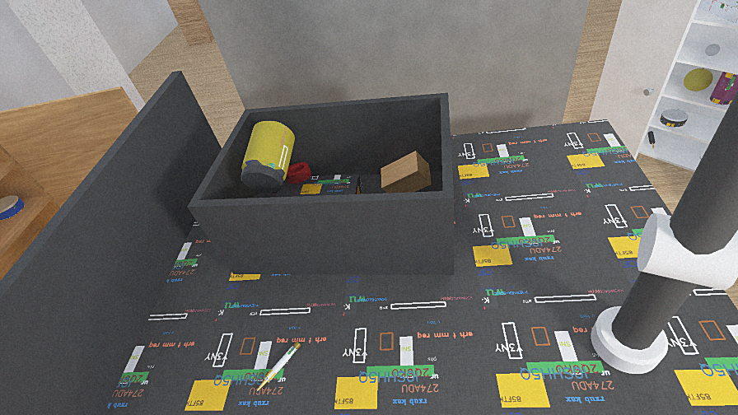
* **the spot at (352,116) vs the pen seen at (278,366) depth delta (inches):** 6.7
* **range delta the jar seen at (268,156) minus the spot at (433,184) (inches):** -6.4
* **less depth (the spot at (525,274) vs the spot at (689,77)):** spot at (525,274)
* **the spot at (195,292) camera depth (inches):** 26.7
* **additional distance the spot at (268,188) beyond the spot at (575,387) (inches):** 6.1
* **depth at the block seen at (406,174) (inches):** 25.4
